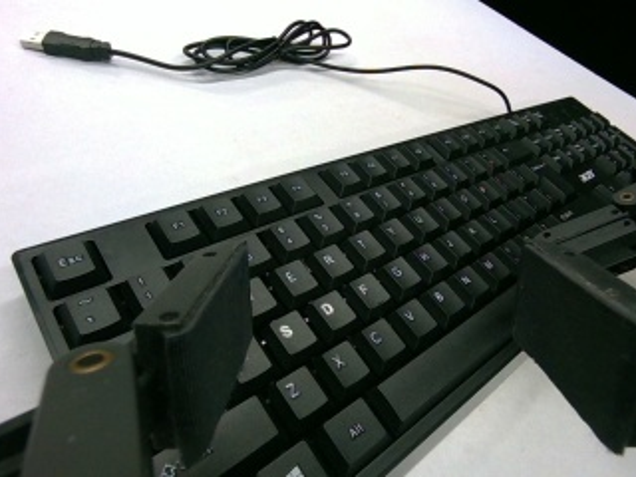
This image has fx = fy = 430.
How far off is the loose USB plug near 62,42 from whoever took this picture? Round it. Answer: 26 centimeters
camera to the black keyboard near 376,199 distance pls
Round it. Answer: 21 centimeters
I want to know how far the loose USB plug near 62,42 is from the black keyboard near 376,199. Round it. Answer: 21 centimeters
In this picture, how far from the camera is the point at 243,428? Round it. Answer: 13 centimeters
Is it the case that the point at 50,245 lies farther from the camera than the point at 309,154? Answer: nope
